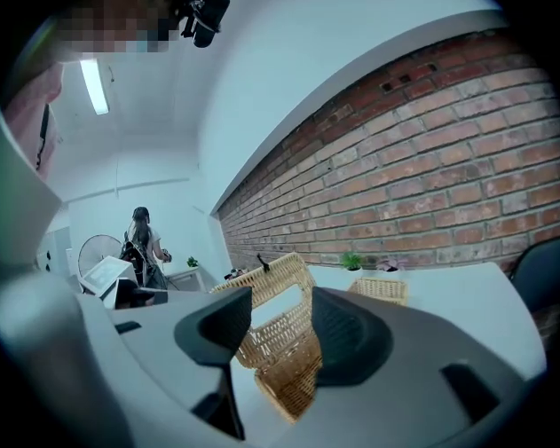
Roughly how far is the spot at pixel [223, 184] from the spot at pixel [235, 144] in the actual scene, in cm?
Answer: 41.6 cm
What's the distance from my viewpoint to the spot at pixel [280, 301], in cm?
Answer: It's about 44.6 cm away.
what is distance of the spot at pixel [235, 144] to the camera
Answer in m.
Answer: It's about 0.782 m away.
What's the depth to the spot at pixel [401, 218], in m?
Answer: Maybe 0.333 m.
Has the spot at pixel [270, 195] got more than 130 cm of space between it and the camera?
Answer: No
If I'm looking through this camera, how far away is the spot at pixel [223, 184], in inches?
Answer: The camera is 43.2 in from the spot at pixel [223, 184].
